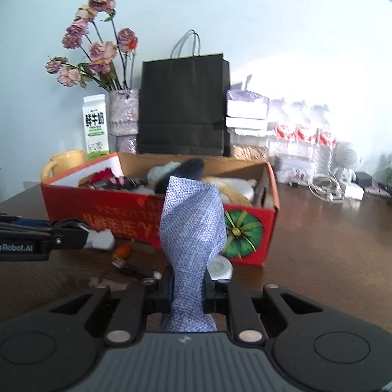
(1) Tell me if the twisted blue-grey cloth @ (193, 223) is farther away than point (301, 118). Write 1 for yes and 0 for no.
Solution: 0
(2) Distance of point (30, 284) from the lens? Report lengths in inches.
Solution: 7.2 inches
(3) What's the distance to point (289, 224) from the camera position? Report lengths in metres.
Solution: 0.333 metres
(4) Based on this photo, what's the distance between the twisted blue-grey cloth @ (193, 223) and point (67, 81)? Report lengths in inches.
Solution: 26.0 inches
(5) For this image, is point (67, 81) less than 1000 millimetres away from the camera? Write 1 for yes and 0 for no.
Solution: 1
